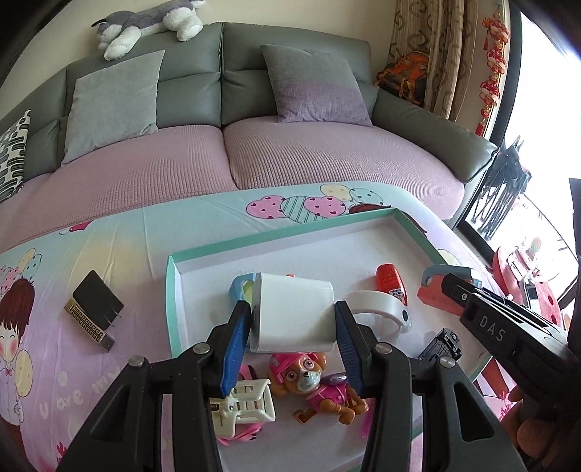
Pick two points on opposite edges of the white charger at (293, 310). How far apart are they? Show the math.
Real size: about 3.9 cm
Edge pixels: (291, 352), (295, 277)
Size in pixels = sqrt((295 - 291)^2 + (352 - 277)^2) = 75 px
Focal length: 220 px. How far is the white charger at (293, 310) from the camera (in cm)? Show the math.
Depth = focal length * real size / size in pixels = 220 * 3.9 / 75 = 11.4 cm
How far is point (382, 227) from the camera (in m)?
0.291
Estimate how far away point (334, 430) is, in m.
0.129
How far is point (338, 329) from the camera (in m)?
0.105
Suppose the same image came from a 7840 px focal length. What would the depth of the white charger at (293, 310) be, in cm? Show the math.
Depth = focal length * real size / size in pixels = 7840 * 3.9 / 75 = 407.7 cm
